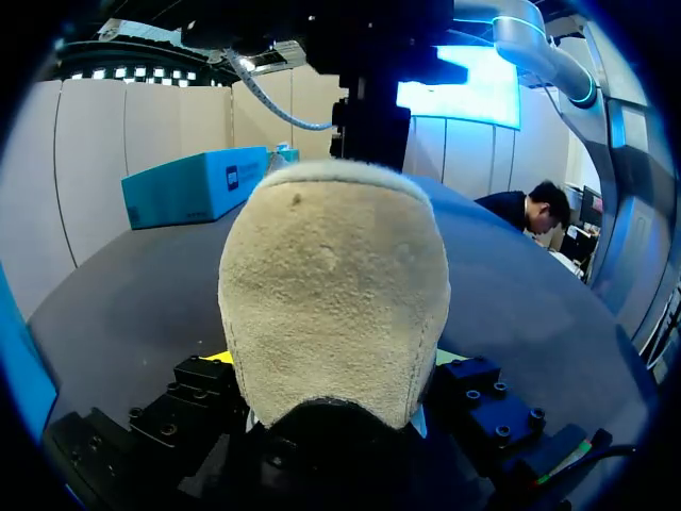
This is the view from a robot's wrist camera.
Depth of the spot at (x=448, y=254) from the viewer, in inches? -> 10.6 in
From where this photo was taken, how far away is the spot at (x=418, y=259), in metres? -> 0.051 m
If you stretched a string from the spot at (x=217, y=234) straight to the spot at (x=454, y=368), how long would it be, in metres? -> 0.373 m
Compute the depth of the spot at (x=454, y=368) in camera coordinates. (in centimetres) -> 6.3 cm
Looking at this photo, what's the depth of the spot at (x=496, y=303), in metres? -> 0.180 m
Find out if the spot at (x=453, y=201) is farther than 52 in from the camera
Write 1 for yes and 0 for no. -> 0
